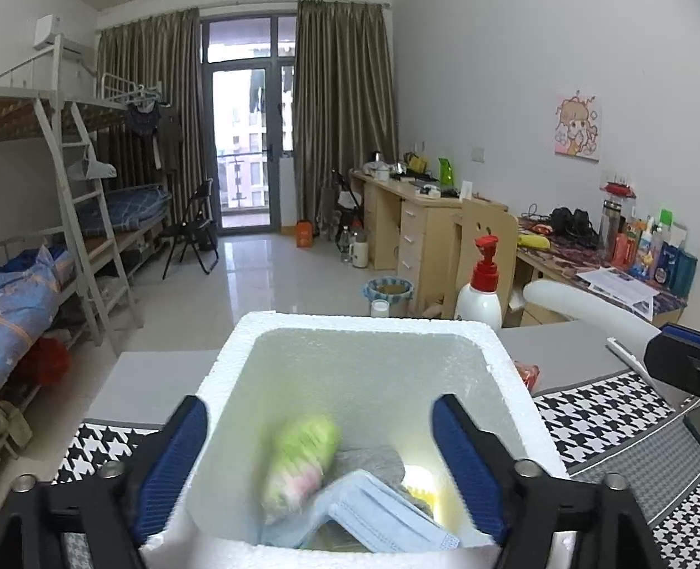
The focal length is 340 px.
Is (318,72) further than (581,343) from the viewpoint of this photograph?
Yes

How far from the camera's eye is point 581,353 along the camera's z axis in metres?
0.485

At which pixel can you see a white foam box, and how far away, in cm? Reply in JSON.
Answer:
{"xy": [371, 347], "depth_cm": 22.6}

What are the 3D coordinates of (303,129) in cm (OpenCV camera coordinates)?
(-47.6, -169.0, 342.2)

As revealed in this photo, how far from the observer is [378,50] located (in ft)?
10.588

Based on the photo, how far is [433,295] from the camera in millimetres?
1997

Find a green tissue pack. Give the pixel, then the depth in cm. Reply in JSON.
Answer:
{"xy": [299, 458], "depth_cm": 21.7}

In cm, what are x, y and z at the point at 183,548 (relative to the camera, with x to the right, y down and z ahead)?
(-5.5, 9.0, 8.1)

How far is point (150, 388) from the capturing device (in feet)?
1.239

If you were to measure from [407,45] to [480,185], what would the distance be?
1.979 m

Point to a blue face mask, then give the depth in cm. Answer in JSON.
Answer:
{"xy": [383, 513], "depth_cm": 17.0}

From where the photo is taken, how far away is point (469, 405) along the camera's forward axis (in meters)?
0.204

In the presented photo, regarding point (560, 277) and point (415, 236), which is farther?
point (415, 236)

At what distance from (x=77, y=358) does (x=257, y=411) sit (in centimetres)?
204.7

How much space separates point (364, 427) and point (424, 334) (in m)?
0.091

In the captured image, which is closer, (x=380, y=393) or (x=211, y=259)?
(x=380, y=393)

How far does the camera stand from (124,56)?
2.597m

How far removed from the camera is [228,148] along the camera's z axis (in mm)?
3523

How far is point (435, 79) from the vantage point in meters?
2.558

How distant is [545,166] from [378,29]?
112.95 inches
